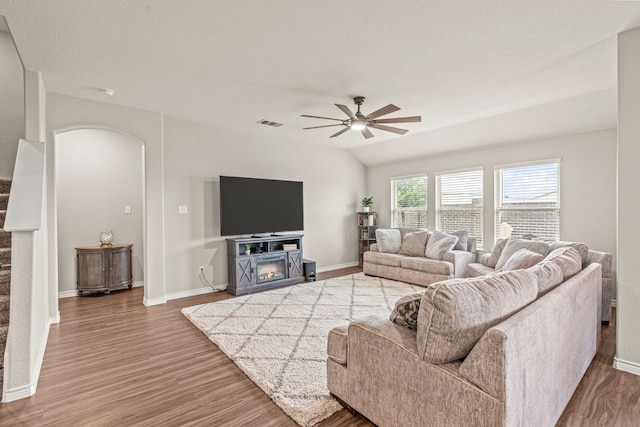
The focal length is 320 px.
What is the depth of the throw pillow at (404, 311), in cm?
181.2
